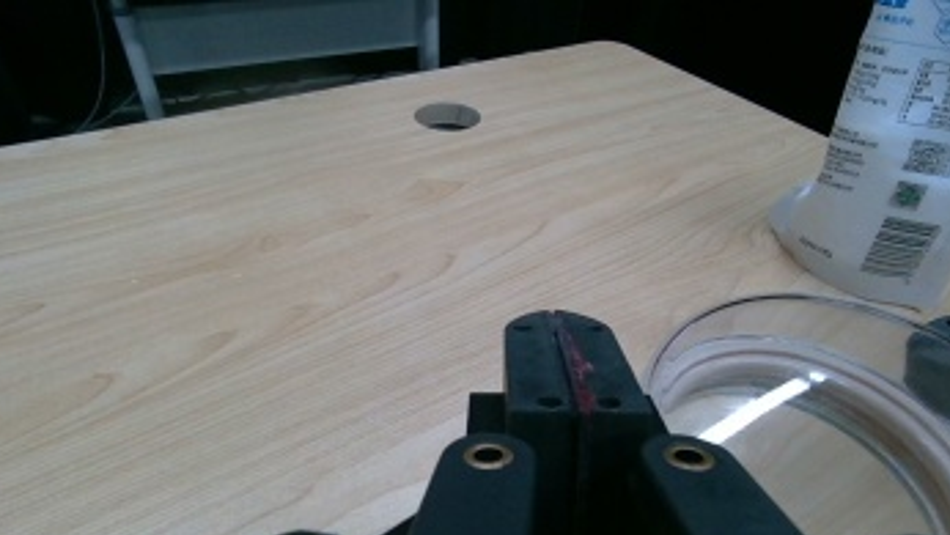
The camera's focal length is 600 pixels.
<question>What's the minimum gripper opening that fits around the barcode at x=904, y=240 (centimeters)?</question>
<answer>Approximately 2.4 centimetres.</answer>
